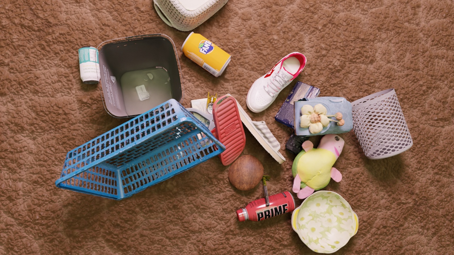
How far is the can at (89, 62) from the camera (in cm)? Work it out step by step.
Edges: (88, 46), (90, 84)
Actual span parallel to the image plane ≈ 10.9 cm
Span in the image = √((90 - 88)² + (84 - 46)²) = 38 px
Focal length ≈ 330 px
Depth = focal length · actual span / span in the image = 330 · 10.9 / 38 = 94.7 cm
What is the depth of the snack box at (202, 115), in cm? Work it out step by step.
Edges: (191, 101), (213, 121)
Actual span parallel to the image plane ≈ 9.4 cm
Span in the image = √((213 - 191)² + (121 - 101)²) = 30 px
Depth = focal length · actual span / span in the image = 330 · 9.4 / 30 = 103.4 cm
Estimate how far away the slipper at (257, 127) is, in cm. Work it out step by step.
Edges: (234, 98), (285, 160)
Actual span parallel to the image plane ≈ 24.5 cm
Span in the image = √((285 - 234)² + (160 - 98)²) = 80 px
Depth = focal length · actual span / span in the image = 330 · 24.5 / 80 = 101.1 cm
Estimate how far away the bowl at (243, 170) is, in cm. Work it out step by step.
Edges: (245, 154), (245, 190)
Actual span parallel to the image plane ≈ 11.0 cm
Span in the image = 190 - 154 = 36 px
Depth = focal length · actual span / span in the image = 330 · 11.0 / 36 = 100.8 cm
